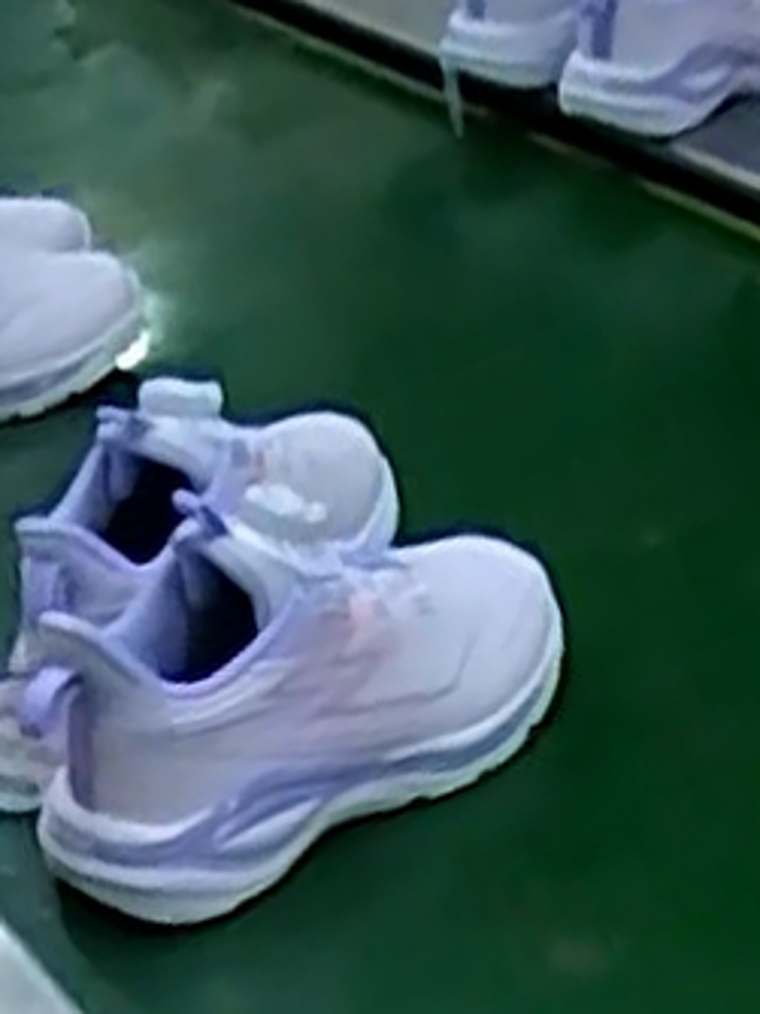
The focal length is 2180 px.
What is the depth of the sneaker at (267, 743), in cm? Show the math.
Edge pixels: (35, 833), (543, 564)
Real span across the view ≈ 19.3 cm
Span in the image = √((543 - 35)² + (833 - 564)²) = 575 px
Distance = focal length · real span / span in the image = 2180 · 19.3 / 575 = 73.2 cm
